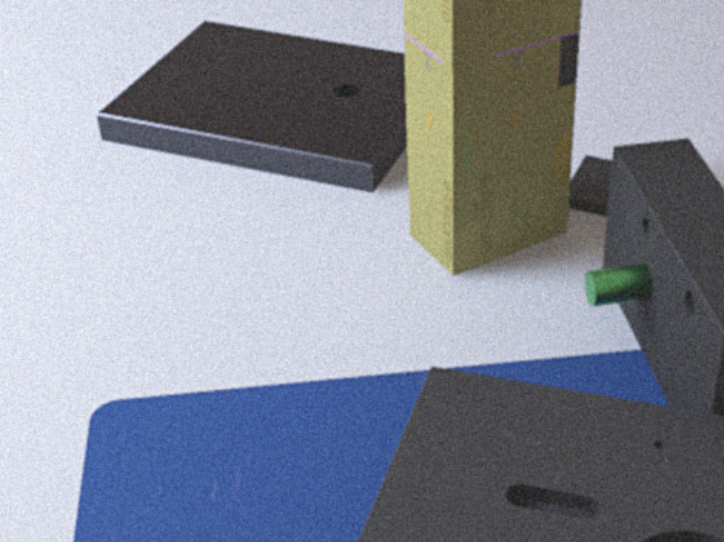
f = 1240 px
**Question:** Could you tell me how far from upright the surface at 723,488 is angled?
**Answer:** approx. 90°

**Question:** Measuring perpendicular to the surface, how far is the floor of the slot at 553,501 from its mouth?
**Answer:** approx. 0.8cm

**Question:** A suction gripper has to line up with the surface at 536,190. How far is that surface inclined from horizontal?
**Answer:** approx. 90°

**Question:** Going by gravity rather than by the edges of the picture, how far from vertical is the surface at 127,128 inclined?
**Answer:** approx. 1°

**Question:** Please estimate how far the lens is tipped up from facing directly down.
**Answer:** approx. 53°

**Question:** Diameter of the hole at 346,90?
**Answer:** approx. 1.6cm

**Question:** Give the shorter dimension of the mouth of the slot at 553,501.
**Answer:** approx. 1.1cm

